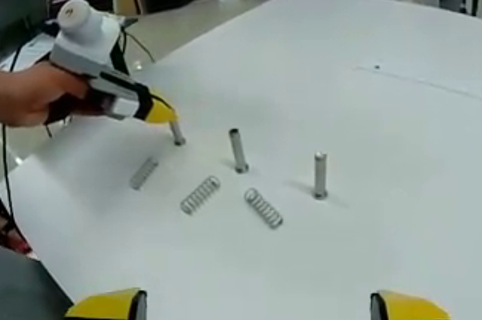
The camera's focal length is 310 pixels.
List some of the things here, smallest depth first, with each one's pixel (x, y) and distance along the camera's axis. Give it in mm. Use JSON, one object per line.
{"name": "metal cylindrical peg", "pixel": [319, 191], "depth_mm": 329}
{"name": "metal spring", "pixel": [254, 197], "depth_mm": 340}
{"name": "metal spring", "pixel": [199, 196], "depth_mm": 360}
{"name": "metal cylindrical peg", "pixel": [241, 165], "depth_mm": 375}
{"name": "metal spring", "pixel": [150, 165], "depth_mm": 414}

